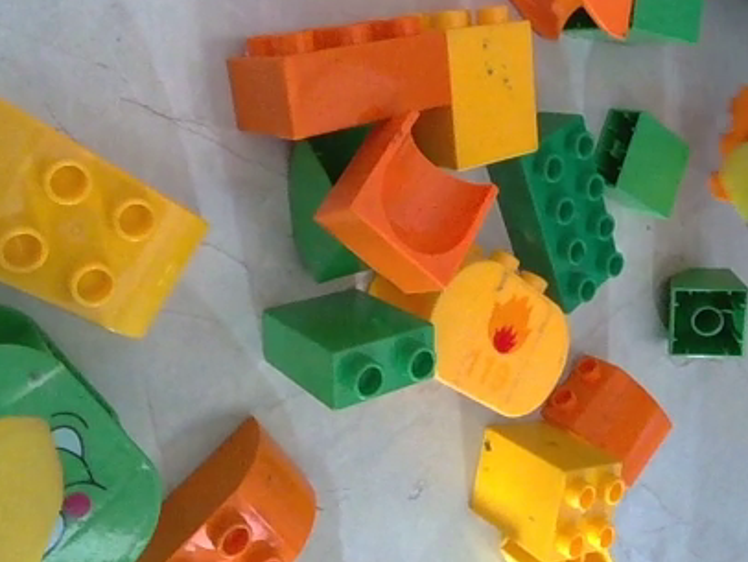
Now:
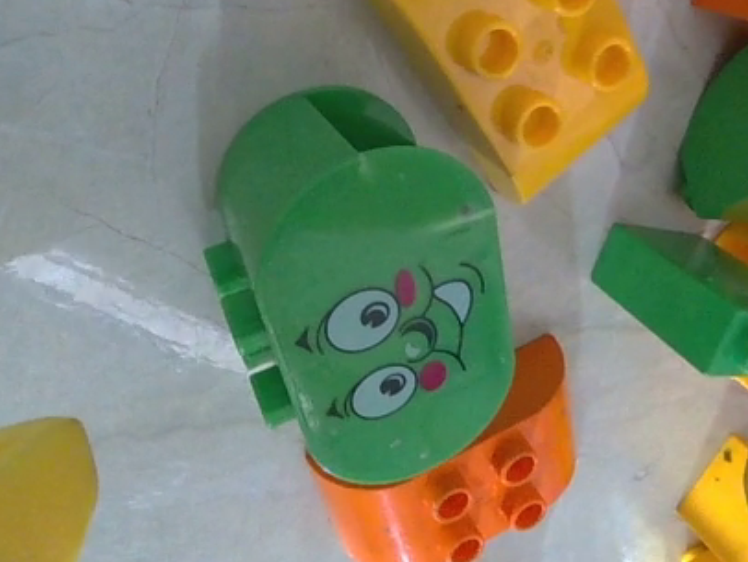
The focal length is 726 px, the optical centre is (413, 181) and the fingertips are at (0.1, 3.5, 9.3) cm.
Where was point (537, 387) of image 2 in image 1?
[232, 467]
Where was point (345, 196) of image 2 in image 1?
out of view
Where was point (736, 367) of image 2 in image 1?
[355, 396]
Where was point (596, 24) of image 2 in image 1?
[111, 196]
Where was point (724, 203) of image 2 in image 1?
[326, 267]
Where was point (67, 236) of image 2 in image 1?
out of view
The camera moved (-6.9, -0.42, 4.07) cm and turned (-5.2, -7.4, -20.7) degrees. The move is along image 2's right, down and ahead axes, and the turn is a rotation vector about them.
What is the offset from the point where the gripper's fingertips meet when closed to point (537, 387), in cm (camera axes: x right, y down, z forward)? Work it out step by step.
Match in image 1: (232, 467)
Lens distortion: small
Without the rotation = (232, 467) rotated by (5.2, 7.4, 20.7) degrees = (258, 327)
Parallax in x = 258 - 537 = -279 px
Pixels from centre = 258 - 413 = -155 px
Depth = (focal length * move right - pixels from centre * move ahead) / parallax = (726 * (-6.9) - (-155) * 4.07) / (-279) = (-5009.4 - (-630.85)) / (-279) = -4378.55 / (-279) = 15.7 cm
Right of the camera = (x - centre x) * depth / focal length = (537 - 413) * 15.7 / 726 = 2.7 cm
Down from the camera = (y - centre y) * depth / focal length = (387 - 181) * 15.7 / 726 = 4.5 cm
Offset = (right, down, depth) - fingertips = (2.7, 4.5, 15.7) - (0.1, 3.5, 9.3) = (2.6, 1.0, 6.4) cm
Between the fingers? no
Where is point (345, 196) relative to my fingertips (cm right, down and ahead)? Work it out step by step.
Match in image 1: out of view, so can't triangulate
Depth by eye: about 9.9 cm
Right of the camera = (x - centre x) * depth / focal length = (345 - 413) * 9.9 / 726 = -0.9 cm
Down from the camera = (y - centre y) * depth / focal length = (196 - 181) * 9.9 / 726 = 0.2 cm
Offset = (right, down, depth) - fingertips = (-0.9, 0.2, 9.9) - (0.1, 3.5, 9.3) = (-1.0, -3.3, 0.6) cm
Between the fingers? no
